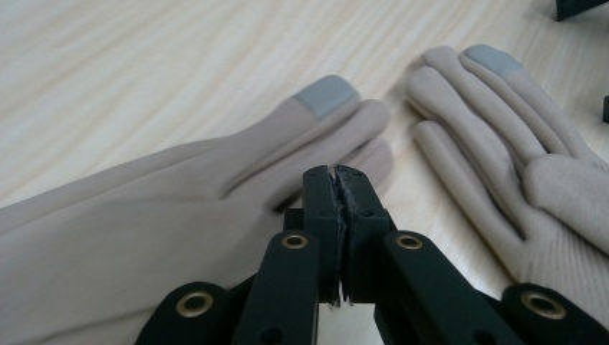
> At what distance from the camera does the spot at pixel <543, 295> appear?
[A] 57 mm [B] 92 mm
[A]
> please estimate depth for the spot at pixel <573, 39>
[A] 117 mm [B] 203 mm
[B]
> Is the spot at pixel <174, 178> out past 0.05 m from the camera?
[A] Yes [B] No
[A]
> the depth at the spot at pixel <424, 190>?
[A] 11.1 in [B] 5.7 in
[B]
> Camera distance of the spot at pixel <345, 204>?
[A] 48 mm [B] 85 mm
[B]
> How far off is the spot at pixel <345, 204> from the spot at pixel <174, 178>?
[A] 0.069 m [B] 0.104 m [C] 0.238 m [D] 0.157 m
[A]
